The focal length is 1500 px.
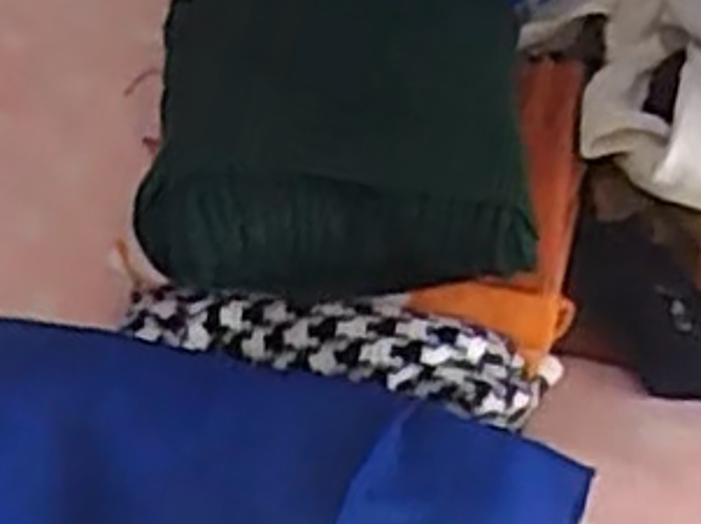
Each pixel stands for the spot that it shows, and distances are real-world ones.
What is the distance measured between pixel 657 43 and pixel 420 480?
0.31 m

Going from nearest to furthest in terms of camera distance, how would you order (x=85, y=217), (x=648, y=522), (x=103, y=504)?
(x=103, y=504), (x=648, y=522), (x=85, y=217)

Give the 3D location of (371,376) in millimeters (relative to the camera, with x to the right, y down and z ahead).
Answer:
(10, 56, 735)

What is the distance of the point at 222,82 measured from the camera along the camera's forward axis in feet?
2.50

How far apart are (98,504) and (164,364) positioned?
0.331 ft

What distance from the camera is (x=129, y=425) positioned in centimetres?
70.5

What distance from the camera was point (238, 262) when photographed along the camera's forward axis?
28.77 inches

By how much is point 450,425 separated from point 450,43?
0.18 meters

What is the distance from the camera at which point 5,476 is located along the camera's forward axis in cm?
67.3

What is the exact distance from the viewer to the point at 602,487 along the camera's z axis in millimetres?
753

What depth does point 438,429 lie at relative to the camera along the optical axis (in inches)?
27.20

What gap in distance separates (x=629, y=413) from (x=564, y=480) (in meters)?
0.12

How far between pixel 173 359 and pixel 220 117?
0.12 m

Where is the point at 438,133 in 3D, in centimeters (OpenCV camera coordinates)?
(4.1, -5.9, 70.5)

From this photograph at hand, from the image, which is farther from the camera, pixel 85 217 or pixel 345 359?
pixel 85 217

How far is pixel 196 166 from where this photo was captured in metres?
0.72

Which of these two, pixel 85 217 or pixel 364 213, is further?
pixel 85 217

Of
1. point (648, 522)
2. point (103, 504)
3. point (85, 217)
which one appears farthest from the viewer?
point (85, 217)

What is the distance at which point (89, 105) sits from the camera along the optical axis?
3.309ft

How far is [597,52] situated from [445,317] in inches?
8.13

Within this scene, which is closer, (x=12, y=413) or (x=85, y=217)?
(x=12, y=413)

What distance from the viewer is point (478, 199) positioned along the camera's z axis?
707mm

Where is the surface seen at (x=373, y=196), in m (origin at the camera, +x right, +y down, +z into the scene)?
(0.011, -0.030, 0.710)
